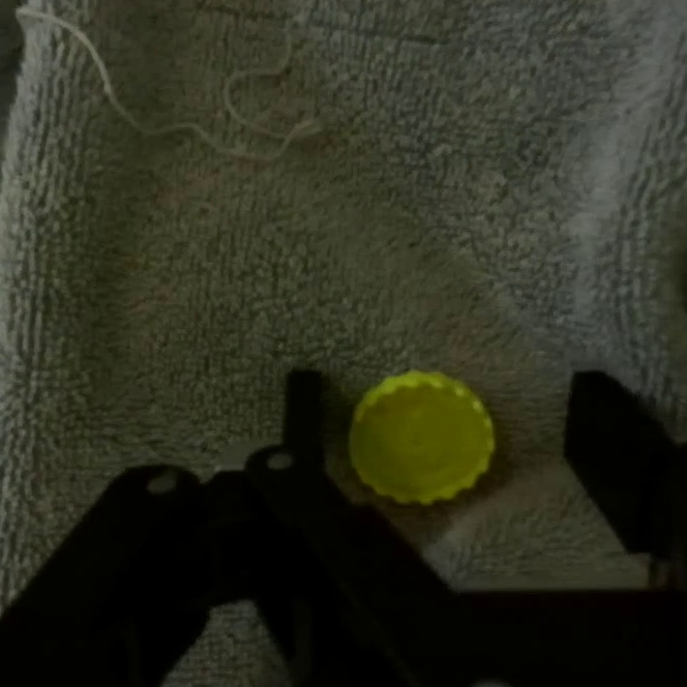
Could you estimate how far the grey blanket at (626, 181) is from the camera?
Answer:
5.6 inches
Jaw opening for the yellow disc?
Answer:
1.2 inches
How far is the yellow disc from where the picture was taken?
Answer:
6.2 inches
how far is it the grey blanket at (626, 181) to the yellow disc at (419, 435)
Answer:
2.5 inches
